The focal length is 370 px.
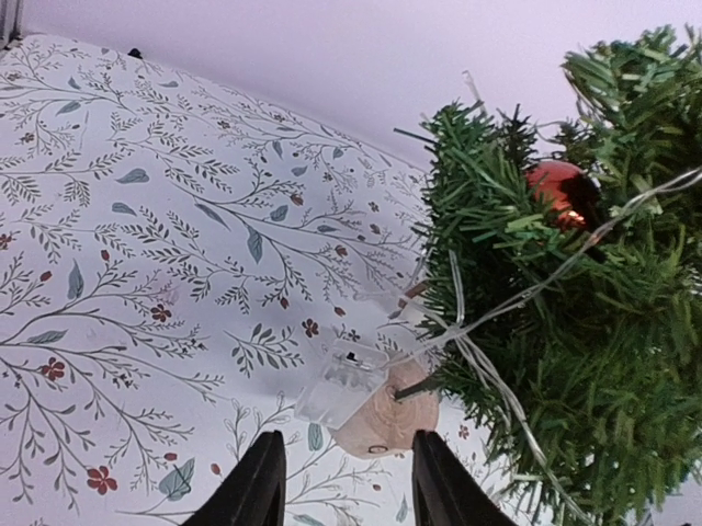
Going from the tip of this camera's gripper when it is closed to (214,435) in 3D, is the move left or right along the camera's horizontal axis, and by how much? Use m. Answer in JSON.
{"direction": "left", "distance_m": 0.091}

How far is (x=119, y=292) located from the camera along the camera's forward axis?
9.33 inches

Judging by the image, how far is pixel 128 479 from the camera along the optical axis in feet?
0.571

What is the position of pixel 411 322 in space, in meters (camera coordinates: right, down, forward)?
(0.070, 0.070, 0.398)

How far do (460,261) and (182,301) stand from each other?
0.207 m

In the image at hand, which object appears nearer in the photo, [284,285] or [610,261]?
[610,261]

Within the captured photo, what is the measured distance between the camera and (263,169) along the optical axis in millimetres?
398

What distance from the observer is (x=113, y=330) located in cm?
22.0

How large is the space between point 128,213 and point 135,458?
192mm

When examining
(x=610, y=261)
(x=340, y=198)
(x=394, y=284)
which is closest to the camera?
(x=610, y=261)

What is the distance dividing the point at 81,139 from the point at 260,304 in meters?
0.233

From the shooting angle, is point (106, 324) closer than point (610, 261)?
No

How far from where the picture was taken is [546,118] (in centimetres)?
58.6

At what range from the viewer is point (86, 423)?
0.580ft

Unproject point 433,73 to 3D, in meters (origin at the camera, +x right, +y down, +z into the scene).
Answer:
(0.127, -0.273, 0.499)

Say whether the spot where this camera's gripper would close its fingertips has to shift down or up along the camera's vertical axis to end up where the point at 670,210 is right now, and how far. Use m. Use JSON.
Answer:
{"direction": "up", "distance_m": 0.068}

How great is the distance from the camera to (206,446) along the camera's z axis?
21.5 centimetres

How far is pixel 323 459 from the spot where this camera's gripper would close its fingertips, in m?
0.192

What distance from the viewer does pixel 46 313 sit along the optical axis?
195 millimetres

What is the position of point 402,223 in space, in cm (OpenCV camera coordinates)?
(7.3, -4.7, 49.6)

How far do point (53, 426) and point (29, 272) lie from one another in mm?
110

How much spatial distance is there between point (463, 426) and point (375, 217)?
26.9 centimetres

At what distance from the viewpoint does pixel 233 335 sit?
0.898ft

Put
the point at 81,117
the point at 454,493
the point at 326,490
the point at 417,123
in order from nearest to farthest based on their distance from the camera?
the point at 454,493 < the point at 326,490 < the point at 81,117 < the point at 417,123

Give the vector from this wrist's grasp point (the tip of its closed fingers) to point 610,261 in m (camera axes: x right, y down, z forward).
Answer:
(0.086, -0.051, 0.009)

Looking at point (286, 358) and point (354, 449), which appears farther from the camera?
point (286, 358)

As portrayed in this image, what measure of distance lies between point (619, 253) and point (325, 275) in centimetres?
28.6
